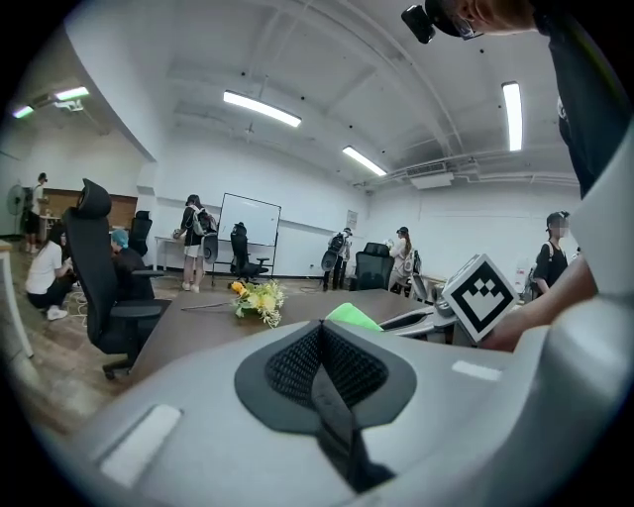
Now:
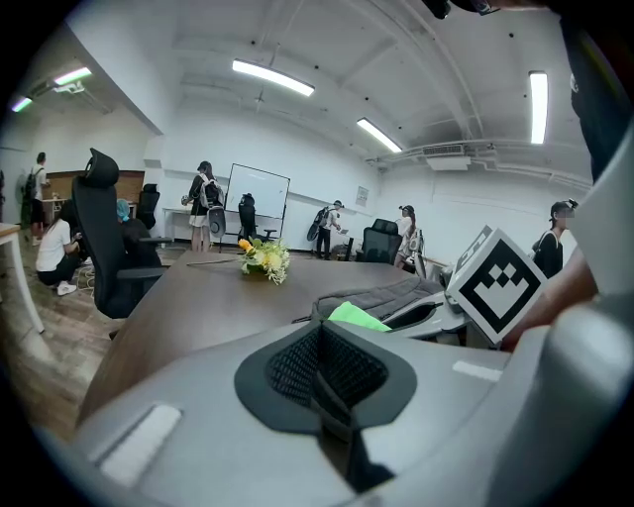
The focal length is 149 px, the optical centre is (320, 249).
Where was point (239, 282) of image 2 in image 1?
[234, 327]
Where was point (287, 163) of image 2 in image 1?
[278, 192]
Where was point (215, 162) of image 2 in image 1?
[206, 192]
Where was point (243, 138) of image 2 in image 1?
[234, 167]
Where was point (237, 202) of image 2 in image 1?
[229, 231]
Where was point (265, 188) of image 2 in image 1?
[257, 216]
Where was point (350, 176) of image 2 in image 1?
[339, 201]
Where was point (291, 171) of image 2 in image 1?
[282, 199]
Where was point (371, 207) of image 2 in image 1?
[361, 229]
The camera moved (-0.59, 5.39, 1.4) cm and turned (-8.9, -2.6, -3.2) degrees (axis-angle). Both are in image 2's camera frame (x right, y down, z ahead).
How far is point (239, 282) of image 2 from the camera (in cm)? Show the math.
Same point in image 1: (234, 327)
Lens distortion: too large to triangulate
Depth ≈ 36.6 cm
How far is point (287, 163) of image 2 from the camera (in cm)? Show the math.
Same point in image 1: (278, 192)
Lens distortion: too large to triangulate
Depth ≈ 308.5 cm
